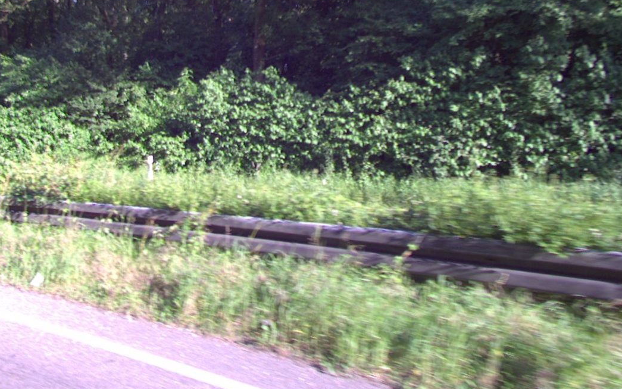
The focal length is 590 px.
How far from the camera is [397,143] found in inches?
626

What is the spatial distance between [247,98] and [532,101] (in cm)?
858

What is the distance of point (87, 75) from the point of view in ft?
73.9

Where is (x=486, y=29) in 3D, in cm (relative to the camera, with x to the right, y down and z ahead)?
(440, -410, 1571)

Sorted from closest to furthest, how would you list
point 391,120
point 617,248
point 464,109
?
1. point 617,248
2. point 464,109
3. point 391,120

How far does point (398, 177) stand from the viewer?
1608 cm

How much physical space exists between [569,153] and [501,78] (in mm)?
2307

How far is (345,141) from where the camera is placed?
1728 cm

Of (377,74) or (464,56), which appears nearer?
(464,56)

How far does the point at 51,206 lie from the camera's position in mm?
6816

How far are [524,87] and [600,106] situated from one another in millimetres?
1698

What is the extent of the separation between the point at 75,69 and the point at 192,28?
5248 mm

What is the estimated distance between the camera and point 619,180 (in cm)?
1332

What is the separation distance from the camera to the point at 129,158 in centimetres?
2202

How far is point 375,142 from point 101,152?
1125cm

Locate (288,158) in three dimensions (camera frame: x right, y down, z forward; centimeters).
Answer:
(-69, -108, 1809)

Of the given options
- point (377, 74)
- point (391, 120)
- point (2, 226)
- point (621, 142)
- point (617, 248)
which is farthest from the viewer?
point (377, 74)

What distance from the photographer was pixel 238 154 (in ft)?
61.2

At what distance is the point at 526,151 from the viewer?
47.4ft

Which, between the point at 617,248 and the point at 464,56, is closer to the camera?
the point at 617,248

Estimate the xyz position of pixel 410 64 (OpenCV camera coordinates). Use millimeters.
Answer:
(2590, -3348, 16035)

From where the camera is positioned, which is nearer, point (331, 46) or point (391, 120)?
point (391, 120)

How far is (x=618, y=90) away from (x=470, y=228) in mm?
11203
